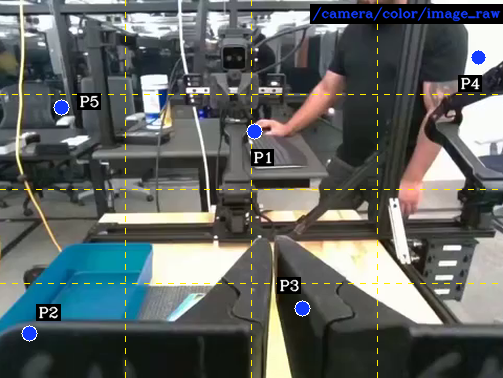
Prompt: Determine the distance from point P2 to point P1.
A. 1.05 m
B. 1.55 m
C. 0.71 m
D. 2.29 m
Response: B

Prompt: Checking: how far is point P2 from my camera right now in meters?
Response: 0.03 m.

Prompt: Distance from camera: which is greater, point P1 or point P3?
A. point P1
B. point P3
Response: A

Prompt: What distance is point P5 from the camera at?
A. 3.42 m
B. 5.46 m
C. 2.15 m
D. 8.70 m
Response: A

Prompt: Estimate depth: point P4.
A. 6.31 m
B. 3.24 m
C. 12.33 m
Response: B

